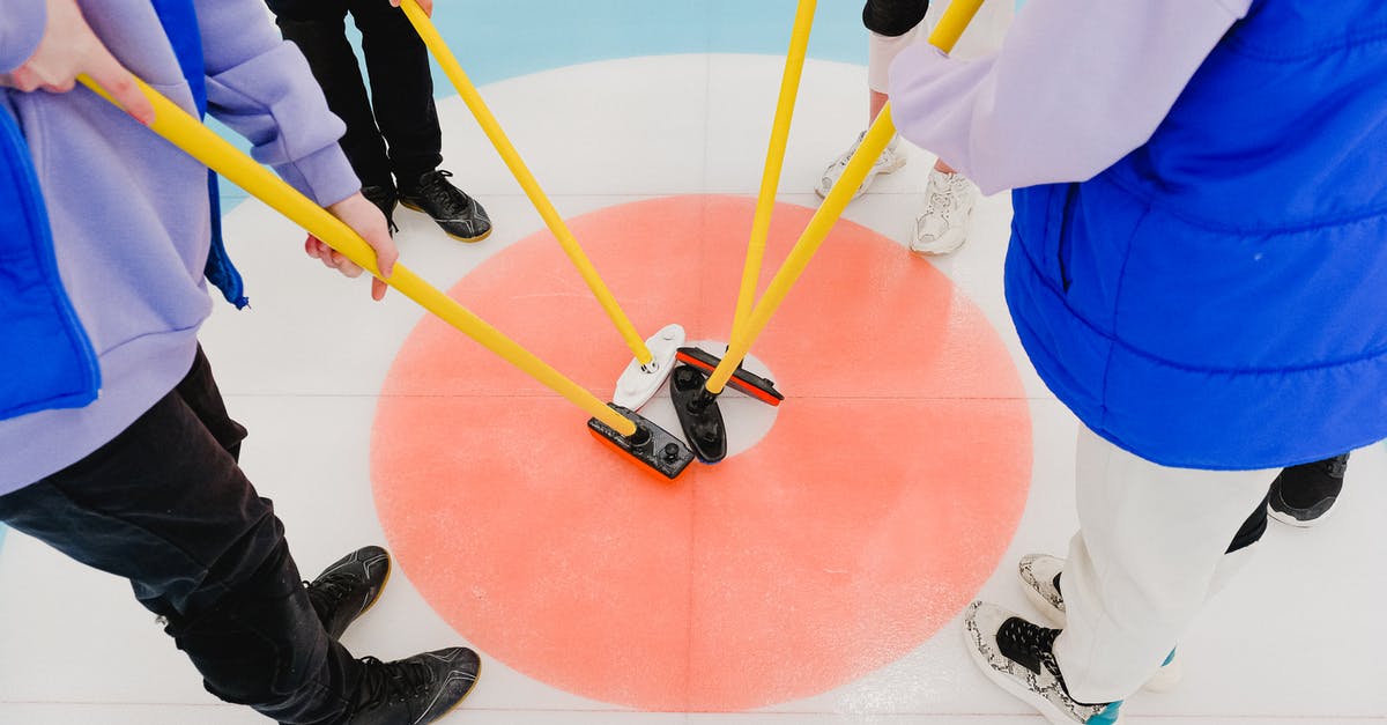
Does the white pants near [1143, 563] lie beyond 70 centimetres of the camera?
yes

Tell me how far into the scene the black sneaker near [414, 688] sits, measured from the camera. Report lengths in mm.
1889

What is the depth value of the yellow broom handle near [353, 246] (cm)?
148.0

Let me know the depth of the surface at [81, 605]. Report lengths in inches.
82.0

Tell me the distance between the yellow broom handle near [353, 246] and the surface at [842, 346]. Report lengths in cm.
125.5

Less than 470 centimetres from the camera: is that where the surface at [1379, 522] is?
yes

